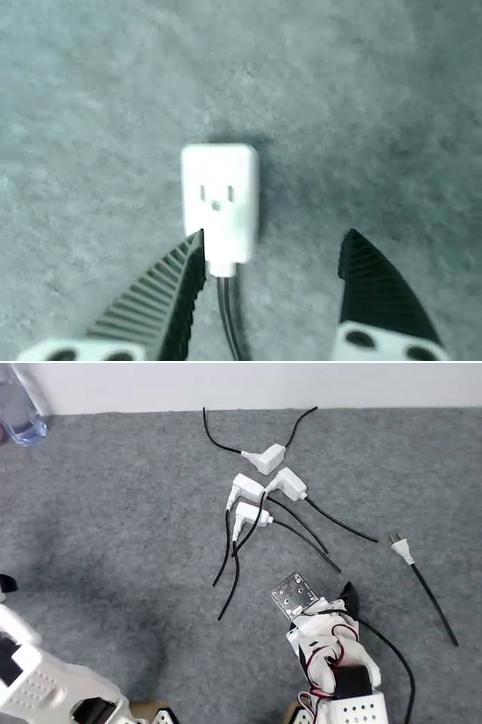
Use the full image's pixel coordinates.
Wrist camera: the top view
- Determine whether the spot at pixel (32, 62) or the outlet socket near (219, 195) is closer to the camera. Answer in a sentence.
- Between the spot at pixel (32, 62) and the outlet socket near (219, 195), the one that comes first in depth is the outlet socket near (219, 195).
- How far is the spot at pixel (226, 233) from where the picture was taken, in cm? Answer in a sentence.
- The spot at pixel (226, 233) appears at a camera distance of 14.4 centimetres.
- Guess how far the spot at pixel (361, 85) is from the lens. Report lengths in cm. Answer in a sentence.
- The depth of the spot at pixel (361, 85) is 13.6 centimetres.
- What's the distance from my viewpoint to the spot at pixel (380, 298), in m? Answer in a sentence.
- The depth of the spot at pixel (380, 298) is 0.088 metres.
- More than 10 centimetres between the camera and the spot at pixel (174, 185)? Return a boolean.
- True
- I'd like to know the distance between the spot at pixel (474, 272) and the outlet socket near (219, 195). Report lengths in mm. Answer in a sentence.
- The estimated distance from the outlet socket near (219, 195) to the spot at pixel (474, 272) is 108 millimetres.
